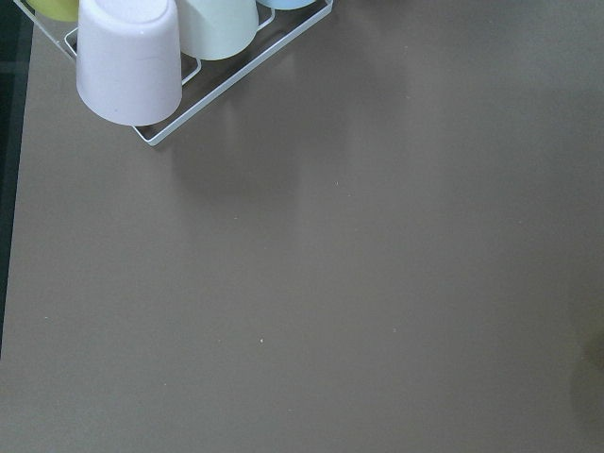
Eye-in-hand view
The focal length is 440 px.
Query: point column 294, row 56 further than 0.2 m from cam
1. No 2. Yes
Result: 2
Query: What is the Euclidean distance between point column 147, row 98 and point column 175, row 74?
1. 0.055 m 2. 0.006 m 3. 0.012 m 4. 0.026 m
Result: 4
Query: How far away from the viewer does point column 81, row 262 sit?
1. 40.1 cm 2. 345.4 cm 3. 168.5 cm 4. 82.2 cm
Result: 1
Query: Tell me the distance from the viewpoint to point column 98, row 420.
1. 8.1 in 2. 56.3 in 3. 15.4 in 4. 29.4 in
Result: 3
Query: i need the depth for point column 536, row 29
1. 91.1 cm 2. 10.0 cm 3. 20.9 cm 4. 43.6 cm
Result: 4
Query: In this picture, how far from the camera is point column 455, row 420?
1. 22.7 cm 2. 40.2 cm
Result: 2
